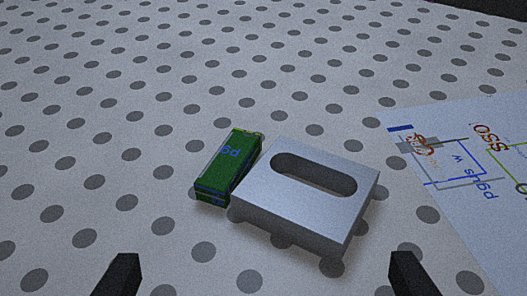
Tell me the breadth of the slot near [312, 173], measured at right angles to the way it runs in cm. 2 centimeters
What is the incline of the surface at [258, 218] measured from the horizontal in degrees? 90 deg
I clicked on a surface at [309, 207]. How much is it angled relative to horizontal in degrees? 0 deg
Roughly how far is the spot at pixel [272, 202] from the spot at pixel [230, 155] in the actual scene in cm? 5 centimeters
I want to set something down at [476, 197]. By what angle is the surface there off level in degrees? 0 deg
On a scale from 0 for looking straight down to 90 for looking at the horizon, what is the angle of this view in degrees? 47 deg
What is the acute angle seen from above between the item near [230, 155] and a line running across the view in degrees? 68 deg
